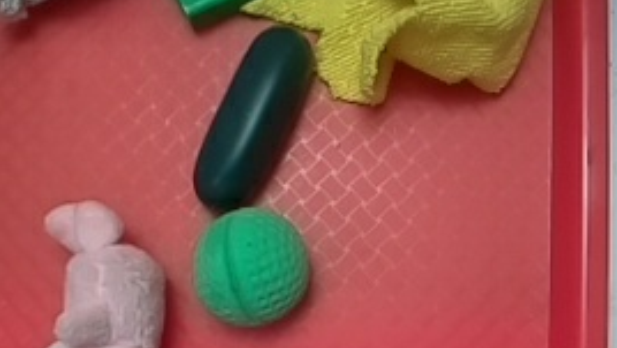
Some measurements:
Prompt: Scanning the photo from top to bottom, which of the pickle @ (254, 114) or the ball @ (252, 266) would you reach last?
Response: The ball

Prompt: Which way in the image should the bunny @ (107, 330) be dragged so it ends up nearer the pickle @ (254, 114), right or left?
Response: Right

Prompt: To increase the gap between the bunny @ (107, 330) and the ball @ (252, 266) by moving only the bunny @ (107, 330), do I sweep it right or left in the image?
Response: Left

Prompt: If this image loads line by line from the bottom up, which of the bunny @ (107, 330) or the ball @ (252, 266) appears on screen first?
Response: The bunny

